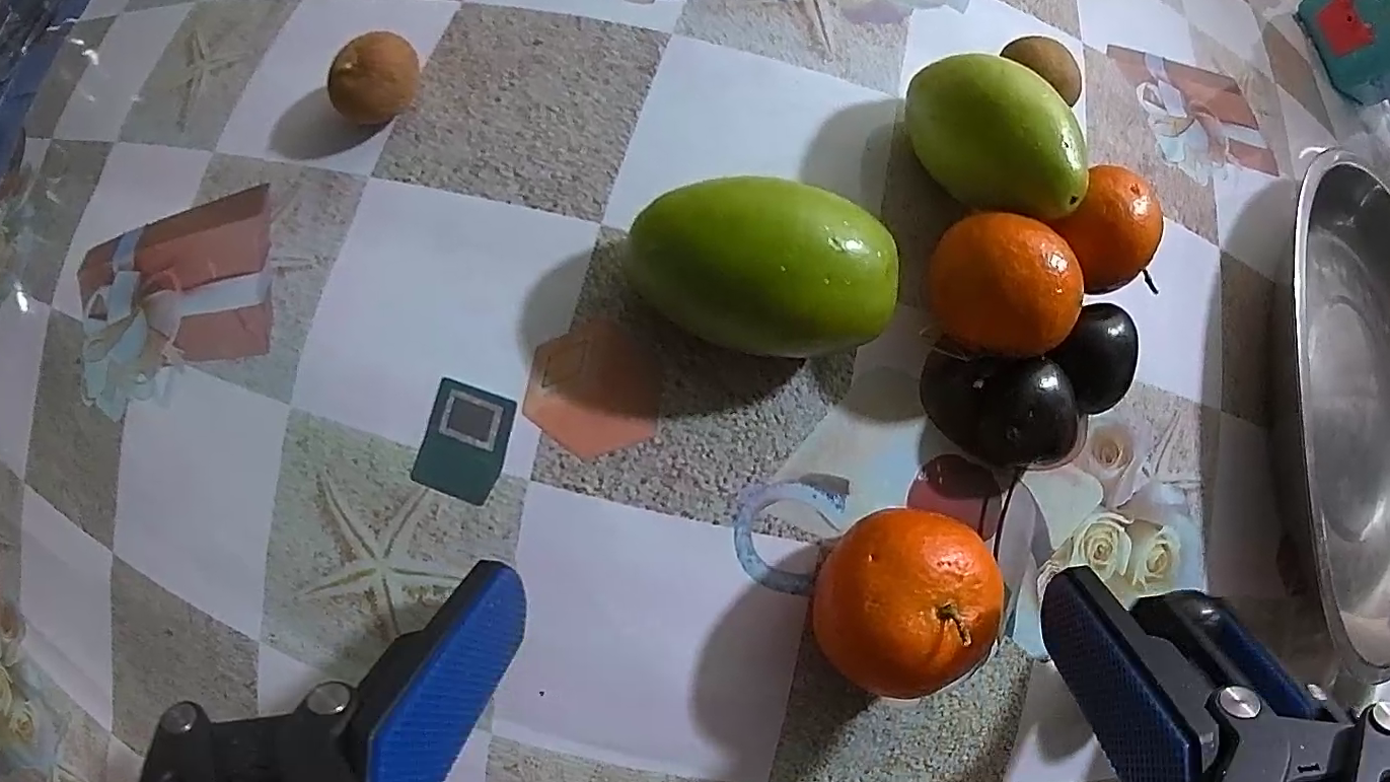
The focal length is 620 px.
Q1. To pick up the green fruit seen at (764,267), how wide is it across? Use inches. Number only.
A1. 1.4

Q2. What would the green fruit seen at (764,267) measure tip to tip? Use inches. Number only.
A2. 2.2

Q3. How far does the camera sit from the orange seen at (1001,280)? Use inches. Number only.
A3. 5.0

